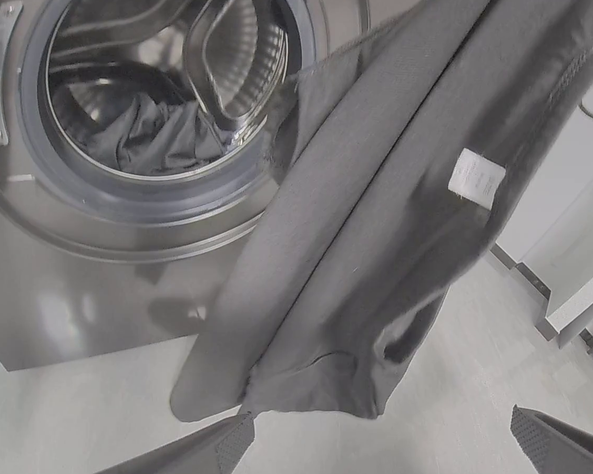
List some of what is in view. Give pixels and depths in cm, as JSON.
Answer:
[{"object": "drum", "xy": [156, 85], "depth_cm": 48.0}]

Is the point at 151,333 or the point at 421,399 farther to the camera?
the point at 421,399

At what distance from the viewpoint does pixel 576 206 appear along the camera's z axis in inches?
58.23

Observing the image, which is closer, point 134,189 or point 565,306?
point 134,189

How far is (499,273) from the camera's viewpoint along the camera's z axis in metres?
1.670

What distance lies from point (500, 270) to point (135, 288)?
2.287 m

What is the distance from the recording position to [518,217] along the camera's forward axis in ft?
5.997

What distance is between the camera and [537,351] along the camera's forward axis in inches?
38.69

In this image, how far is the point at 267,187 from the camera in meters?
0.408

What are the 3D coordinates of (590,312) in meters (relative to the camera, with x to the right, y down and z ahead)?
(1.718, 0.400, 0.961)

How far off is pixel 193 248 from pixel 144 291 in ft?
0.347

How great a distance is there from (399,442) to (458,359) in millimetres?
439

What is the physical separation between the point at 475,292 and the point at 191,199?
1.427m

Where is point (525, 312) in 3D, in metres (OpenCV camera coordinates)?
(1.482, 0.467, 1.317)

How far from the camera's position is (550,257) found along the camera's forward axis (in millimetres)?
1699

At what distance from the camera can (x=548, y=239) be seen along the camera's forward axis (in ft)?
5.593

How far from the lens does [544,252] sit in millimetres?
1736
